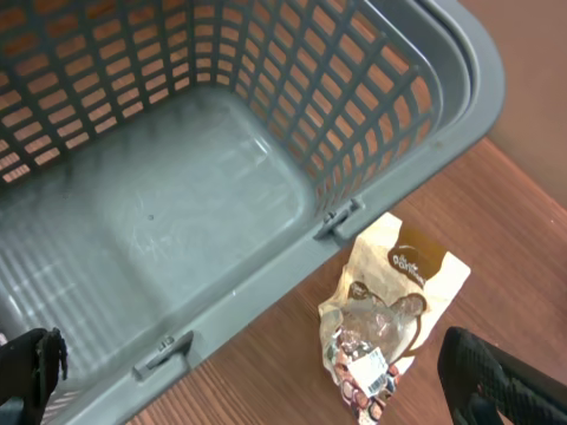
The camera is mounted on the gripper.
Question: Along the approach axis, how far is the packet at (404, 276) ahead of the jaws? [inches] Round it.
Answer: Around 11 inches.

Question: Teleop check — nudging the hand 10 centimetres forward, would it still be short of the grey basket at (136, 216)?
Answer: Yes.

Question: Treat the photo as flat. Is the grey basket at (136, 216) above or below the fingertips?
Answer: Above.

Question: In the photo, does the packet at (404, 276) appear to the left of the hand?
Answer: No.

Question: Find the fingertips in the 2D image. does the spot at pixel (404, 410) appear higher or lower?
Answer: Lower.

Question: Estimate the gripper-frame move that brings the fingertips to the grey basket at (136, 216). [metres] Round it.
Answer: 0.13 metres to the left, 0.12 metres down and 0.32 metres forward.

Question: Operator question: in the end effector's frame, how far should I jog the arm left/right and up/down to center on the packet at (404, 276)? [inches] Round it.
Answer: 7 inches to the right and 7 inches down.

